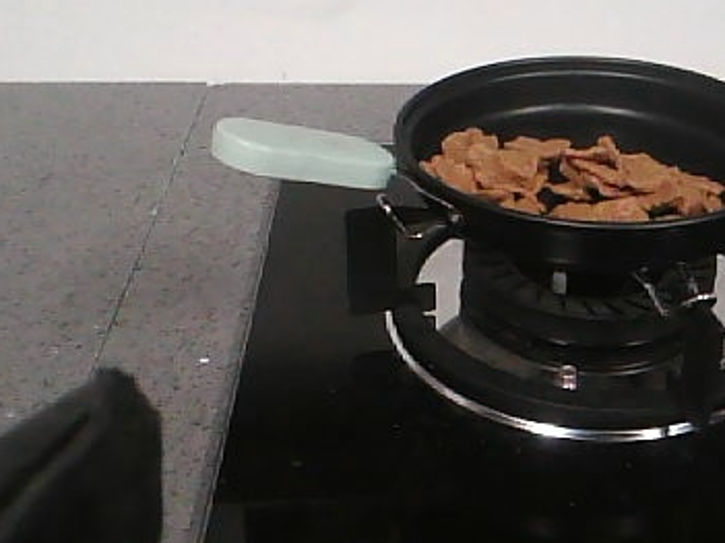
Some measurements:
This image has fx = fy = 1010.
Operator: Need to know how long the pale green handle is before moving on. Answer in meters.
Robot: 0.062m
